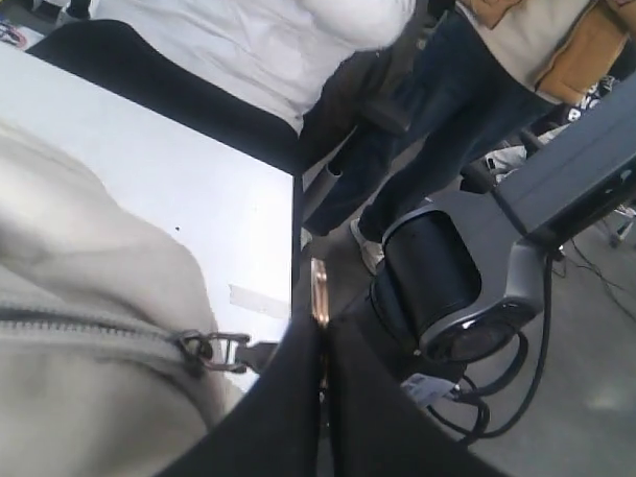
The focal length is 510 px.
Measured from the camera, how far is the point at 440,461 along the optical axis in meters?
0.066

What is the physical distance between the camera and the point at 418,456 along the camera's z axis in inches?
2.63

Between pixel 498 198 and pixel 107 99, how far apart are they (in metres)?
0.402

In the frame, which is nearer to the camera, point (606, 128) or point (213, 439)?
point (213, 439)

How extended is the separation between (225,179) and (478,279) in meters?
0.302

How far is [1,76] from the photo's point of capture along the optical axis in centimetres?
46.8

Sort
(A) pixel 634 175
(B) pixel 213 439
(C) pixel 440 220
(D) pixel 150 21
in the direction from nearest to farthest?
(B) pixel 213 439 < (A) pixel 634 175 < (C) pixel 440 220 < (D) pixel 150 21

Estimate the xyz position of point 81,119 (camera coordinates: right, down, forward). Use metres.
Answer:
(-0.223, -0.113, 0.484)

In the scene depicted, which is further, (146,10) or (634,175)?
(146,10)

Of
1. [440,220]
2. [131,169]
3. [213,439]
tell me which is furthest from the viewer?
[131,169]

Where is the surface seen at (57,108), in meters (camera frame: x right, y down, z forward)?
(-0.243, -0.122, 0.478)

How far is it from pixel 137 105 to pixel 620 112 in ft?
1.468

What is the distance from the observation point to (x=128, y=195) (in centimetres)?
44.6

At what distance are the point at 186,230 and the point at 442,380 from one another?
246 mm

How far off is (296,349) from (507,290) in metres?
0.235

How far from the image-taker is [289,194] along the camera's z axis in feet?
1.891

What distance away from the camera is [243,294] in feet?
1.435

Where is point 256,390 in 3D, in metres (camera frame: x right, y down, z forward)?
(-0.010, 0.025, 0.085)

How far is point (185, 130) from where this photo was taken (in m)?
0.559

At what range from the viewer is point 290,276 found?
48.3 cm

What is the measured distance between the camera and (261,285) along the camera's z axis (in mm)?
456

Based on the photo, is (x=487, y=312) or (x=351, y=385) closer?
(x=351, y=385)
